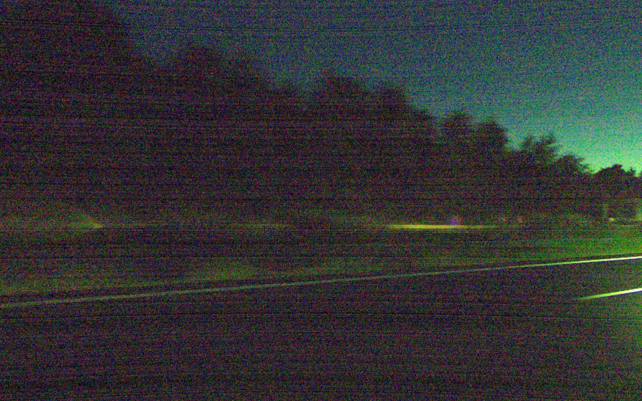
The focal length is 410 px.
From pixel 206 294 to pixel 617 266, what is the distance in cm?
1355

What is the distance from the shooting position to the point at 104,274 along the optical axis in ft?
27.2

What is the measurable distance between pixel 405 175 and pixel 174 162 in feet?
81.5

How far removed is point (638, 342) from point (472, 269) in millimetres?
7093

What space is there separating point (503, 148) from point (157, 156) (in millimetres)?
48501

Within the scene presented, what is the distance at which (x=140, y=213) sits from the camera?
29702mm

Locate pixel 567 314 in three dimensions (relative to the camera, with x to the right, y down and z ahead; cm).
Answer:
(396, 176, 667)

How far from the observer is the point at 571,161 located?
243 feet

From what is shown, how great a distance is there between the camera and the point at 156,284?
889 cm

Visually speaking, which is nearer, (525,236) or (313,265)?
(313,265)

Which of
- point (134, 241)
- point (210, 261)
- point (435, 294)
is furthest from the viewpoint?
point (134, 241)

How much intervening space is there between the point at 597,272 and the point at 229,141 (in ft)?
101

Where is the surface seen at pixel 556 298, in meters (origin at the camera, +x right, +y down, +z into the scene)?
(4.54, 1.82, 8.02)

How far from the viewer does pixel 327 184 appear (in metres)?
40.5

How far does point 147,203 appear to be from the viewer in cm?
3081

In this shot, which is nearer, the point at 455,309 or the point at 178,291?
the point at 455,309

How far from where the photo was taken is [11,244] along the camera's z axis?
848cm

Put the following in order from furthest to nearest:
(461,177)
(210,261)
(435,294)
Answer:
(461,177) → (210,261) → (435,294)

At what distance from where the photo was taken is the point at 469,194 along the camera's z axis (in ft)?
174

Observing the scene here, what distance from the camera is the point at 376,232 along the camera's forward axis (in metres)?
14.1

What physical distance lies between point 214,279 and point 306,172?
30.0 meters

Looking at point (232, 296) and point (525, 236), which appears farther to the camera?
point (525, 236)

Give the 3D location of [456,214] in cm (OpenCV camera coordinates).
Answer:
(1638, 163, 5039)
